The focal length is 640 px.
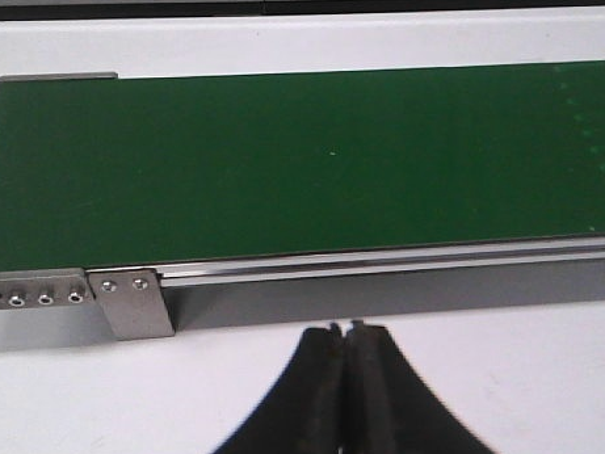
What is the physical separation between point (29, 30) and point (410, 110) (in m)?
0.358

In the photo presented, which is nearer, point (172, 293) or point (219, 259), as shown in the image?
point (219, 259)

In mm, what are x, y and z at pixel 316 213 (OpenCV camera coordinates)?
(8, -8, 358)

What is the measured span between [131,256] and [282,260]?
0.078m

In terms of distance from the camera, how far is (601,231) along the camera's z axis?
1.137 feet

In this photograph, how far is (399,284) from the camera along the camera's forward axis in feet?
1.348

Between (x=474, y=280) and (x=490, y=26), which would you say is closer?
(x=474, y=280)

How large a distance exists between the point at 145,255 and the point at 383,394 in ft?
0.886

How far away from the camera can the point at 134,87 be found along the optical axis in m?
0.425

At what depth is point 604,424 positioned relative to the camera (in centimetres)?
35.1

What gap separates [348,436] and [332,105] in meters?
0.333

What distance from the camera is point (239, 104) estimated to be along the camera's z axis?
41.5cm

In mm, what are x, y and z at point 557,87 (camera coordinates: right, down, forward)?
(170, -93, 422)

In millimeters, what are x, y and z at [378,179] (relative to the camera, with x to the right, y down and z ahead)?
(44, -28, 373)

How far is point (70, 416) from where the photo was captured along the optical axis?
14.20 inches

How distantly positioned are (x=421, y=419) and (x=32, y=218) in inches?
12.66

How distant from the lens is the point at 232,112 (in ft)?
1.347

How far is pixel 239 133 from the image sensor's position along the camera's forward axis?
0.399 m

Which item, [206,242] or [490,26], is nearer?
[206,242]

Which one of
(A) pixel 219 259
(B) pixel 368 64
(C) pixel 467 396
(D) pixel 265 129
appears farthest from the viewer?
(B) pixel 368 64

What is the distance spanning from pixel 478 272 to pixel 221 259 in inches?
6.89

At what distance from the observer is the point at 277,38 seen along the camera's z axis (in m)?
0.569

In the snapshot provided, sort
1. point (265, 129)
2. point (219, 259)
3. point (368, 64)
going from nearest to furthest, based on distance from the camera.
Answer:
point (219, 259) → point (265, 129) → point (368, 64)
